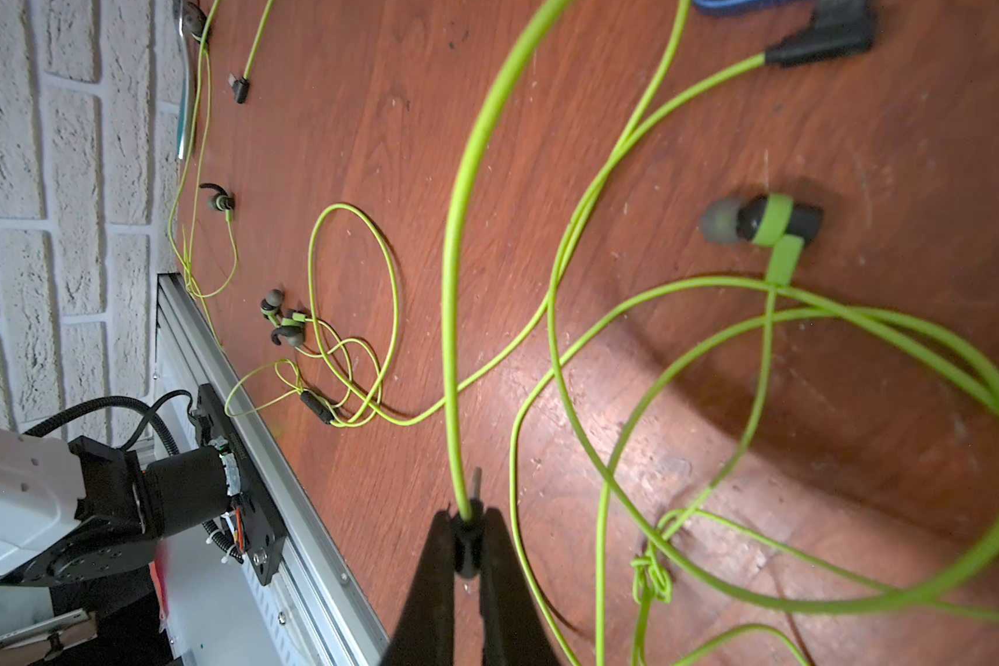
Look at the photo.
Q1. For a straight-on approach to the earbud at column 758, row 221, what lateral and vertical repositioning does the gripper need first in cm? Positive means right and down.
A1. (6.8, -6.4)

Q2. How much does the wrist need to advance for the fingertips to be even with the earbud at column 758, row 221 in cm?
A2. 3.1

